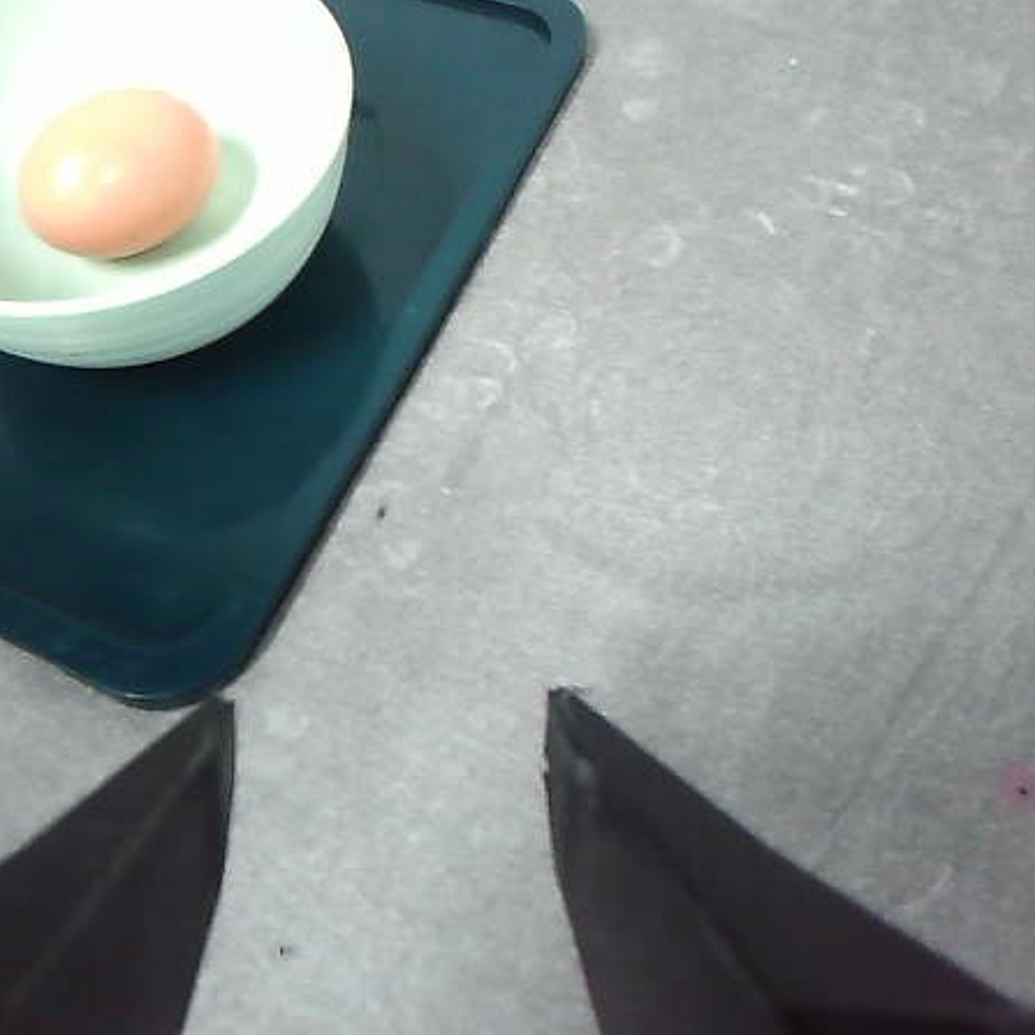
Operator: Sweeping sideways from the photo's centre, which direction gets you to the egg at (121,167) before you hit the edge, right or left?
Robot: left
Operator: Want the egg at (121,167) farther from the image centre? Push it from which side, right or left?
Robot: right
